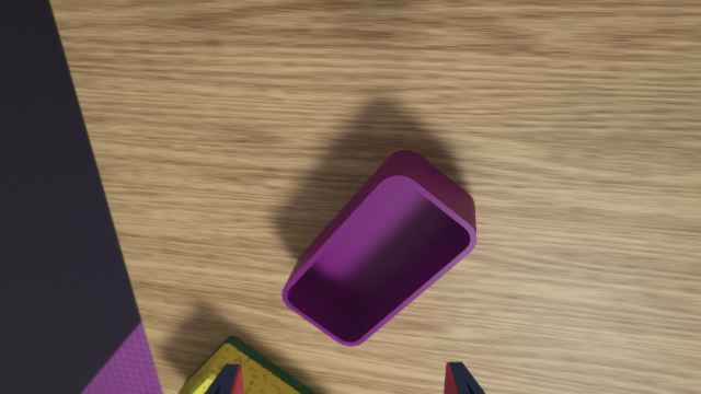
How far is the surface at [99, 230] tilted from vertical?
Roughly 0 degrees
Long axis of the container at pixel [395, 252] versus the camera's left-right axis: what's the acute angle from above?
Roughly 53 degrees
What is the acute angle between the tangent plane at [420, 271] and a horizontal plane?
Roughly 90 degrees
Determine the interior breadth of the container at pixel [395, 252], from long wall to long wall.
Roughly 44 mm
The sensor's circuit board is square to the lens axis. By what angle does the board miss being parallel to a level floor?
Roughly 30 degrees
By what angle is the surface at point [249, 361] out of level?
Roughly 85 degrees
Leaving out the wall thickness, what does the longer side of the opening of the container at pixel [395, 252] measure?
Roughly 91 mm
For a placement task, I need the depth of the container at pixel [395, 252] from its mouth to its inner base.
Roughly 25 mm
